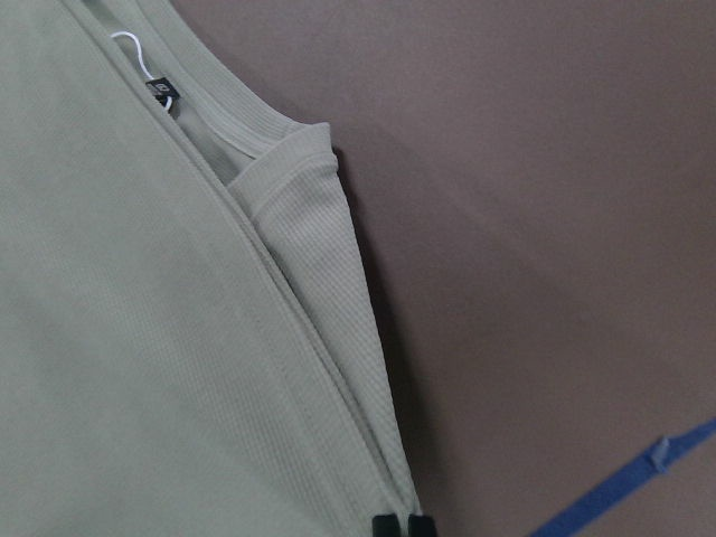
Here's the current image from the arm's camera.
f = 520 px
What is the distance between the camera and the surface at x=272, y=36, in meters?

0.255m

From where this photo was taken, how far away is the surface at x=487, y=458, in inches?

8.6in

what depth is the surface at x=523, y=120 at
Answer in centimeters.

22.4cm

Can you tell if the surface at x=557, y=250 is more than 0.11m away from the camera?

yes

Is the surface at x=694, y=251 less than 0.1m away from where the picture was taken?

no

